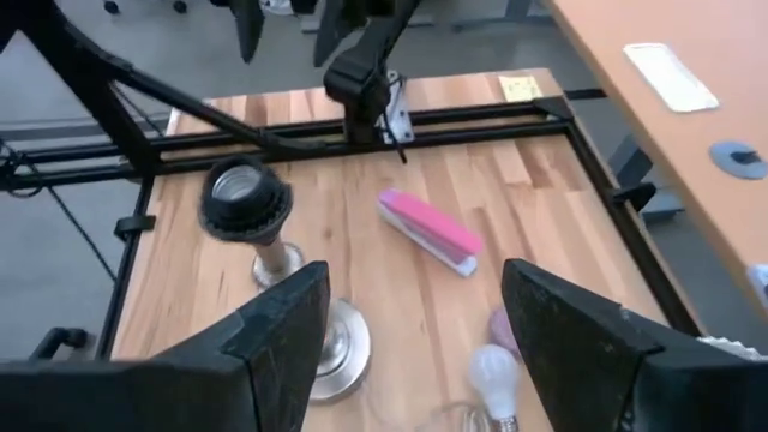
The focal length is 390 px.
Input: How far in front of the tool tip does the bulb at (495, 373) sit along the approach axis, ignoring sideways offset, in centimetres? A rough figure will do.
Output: 24 centimetres from the fingertips.
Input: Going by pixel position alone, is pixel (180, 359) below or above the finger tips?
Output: Pixel (180, 359) appears below the finger tips in the photo.
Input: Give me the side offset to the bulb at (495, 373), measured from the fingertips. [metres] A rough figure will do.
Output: I'd say 0.11 metres to the right.
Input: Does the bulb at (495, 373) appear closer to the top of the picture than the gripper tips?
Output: No.
